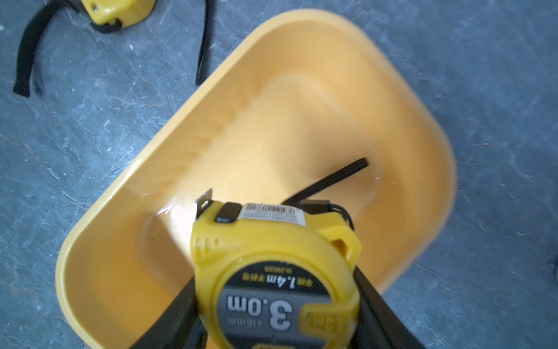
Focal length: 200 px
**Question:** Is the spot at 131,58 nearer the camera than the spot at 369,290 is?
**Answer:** Nope.

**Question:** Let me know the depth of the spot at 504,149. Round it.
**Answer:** Around 20 cm.

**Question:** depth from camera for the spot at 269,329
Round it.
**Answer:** Around 7 cm.

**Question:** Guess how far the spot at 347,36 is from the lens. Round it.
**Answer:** Around 12 cm.

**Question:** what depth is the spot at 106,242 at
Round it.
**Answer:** Around 14 cm.

